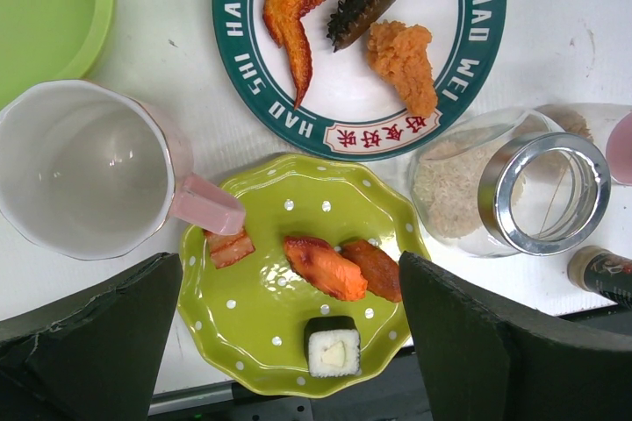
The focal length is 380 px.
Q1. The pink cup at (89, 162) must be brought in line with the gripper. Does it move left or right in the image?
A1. right

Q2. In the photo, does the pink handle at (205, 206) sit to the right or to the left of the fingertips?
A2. left

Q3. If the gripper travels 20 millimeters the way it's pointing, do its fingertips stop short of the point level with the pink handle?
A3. yes

